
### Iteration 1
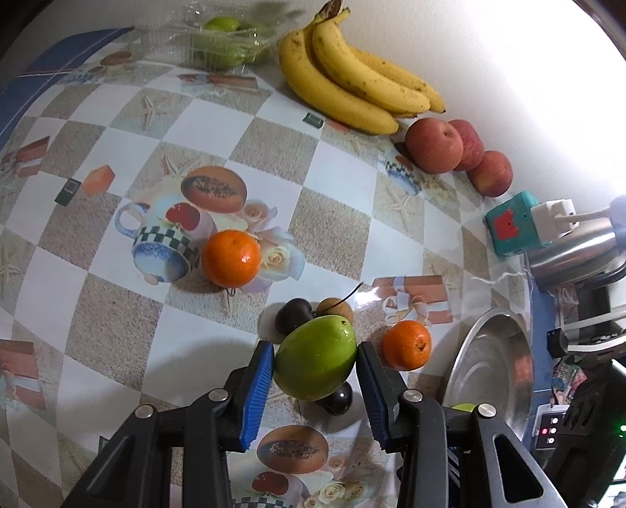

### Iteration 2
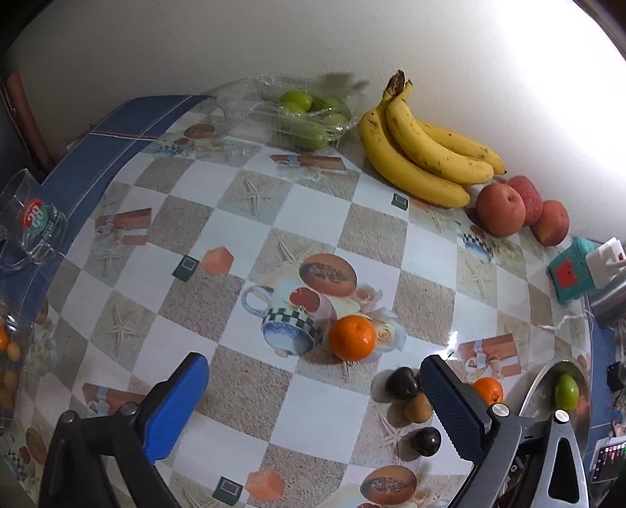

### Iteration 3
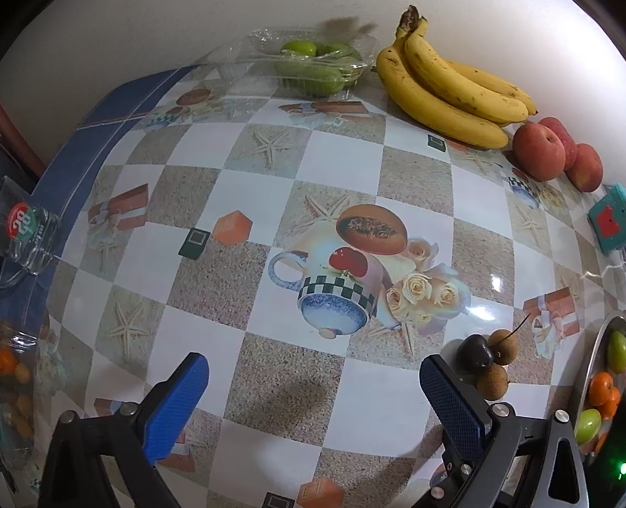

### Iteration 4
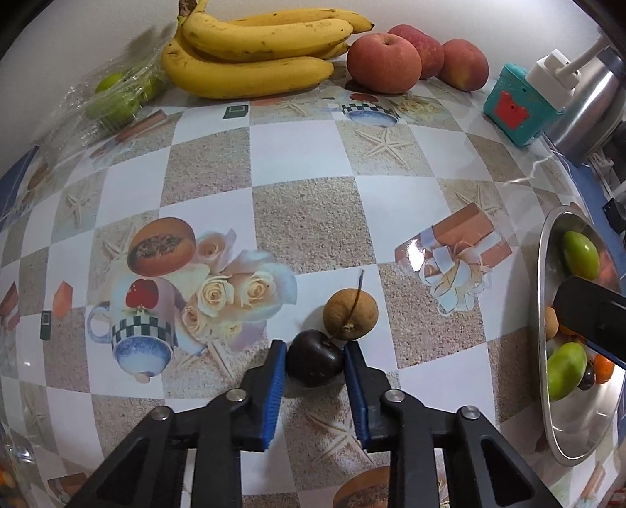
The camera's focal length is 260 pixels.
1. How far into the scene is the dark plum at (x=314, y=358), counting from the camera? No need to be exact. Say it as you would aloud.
Eleven centimetres.
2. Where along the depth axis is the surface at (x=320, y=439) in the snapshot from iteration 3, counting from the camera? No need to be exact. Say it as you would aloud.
Thirteen centimetres.
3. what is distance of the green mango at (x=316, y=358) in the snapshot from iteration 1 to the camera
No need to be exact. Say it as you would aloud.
Ten centimetres.
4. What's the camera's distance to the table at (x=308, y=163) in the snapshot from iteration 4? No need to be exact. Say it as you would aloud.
Seventeen centimetres.
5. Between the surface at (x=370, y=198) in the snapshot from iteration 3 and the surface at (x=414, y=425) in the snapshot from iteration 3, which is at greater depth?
The surface at (x=370, y=198) in the snapshot from iteration 3.
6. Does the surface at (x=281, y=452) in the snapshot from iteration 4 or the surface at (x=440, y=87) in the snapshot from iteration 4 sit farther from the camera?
The surface at (x=440, y=87) in the snapshot from iteration 4.
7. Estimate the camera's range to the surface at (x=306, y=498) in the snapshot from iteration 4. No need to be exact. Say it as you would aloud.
Nine centimetres.
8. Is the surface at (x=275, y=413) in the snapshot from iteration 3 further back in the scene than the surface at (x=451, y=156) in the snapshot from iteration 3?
No.
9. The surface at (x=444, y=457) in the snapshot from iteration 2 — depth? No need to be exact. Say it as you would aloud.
Fifteen centimetres.
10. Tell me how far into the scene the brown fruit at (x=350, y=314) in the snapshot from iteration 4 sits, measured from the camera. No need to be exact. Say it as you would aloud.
Eleven centimetres.
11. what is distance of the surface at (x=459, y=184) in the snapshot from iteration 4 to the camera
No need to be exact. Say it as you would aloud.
Seventeen centimetres.
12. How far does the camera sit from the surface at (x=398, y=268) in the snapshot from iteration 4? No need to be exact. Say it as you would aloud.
Fourteen centimetres.
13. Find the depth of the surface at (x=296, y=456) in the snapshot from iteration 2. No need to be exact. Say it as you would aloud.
Fifteen centimetres.
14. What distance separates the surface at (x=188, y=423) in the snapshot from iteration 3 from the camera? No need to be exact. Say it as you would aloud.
Thirteen centimetres.
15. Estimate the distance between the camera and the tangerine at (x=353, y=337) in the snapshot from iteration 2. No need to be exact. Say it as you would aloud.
Eighteen centimetres.
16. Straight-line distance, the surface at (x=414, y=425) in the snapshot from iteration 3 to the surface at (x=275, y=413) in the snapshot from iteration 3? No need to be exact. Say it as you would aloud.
Nine centimetres.
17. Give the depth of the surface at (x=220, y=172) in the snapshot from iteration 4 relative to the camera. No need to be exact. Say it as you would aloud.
Sixteen centimetres.
